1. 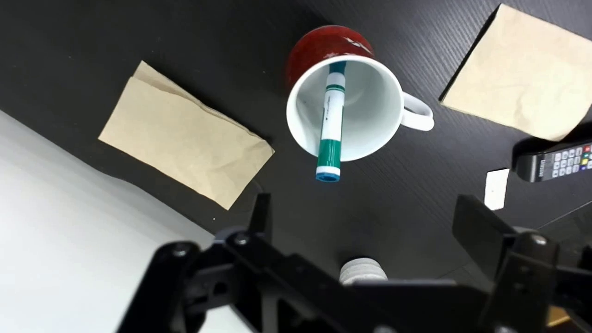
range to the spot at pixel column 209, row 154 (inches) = 15.2
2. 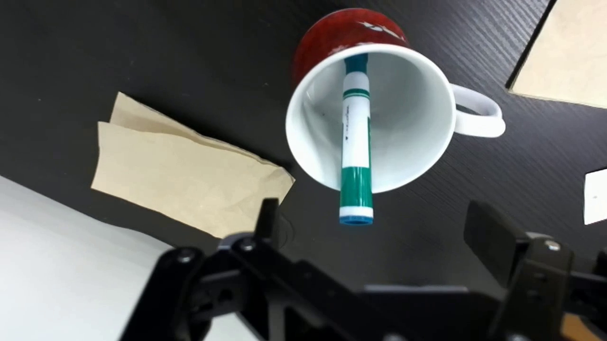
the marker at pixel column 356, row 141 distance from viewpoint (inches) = 8.0
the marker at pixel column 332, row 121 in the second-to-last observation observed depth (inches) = 10.9
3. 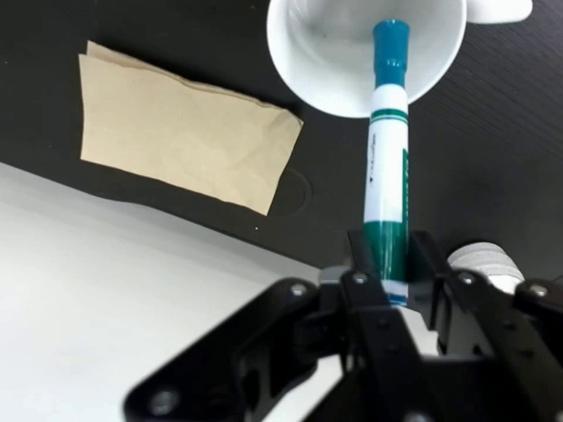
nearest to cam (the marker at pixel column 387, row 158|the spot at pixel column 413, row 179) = marker at pixel column 387, row 158
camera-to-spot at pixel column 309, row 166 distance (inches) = 14.8
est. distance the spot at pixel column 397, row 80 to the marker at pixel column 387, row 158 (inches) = 1.6
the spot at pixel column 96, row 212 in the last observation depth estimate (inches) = 20.1
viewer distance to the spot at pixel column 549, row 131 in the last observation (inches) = 13.5
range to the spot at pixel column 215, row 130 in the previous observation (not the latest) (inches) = 11.7
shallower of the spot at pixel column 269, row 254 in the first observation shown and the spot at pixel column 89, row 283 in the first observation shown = spot at pixel column 269, row 254 in the first observation shown
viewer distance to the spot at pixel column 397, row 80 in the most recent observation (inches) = 7.3
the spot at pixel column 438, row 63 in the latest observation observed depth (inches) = 8.5
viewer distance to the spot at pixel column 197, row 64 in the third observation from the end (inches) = 13.1
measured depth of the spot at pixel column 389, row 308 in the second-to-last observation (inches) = 3.4
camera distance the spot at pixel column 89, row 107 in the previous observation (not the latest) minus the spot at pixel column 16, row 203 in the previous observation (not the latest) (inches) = -5.0
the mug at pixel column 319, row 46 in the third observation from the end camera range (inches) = 10.9
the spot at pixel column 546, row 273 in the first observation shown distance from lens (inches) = 3.6
